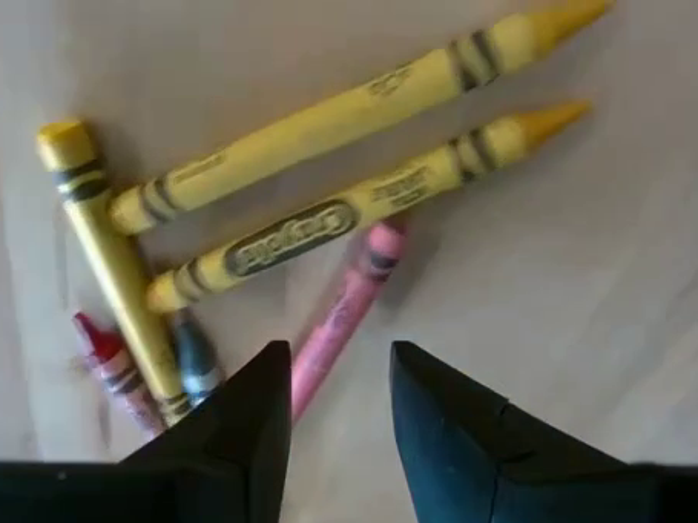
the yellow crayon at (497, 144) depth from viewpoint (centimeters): 8.7
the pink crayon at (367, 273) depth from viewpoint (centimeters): 10.8
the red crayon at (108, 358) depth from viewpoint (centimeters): 11.9
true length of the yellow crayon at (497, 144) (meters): 0.095
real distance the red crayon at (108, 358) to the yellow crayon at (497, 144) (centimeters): 9.7
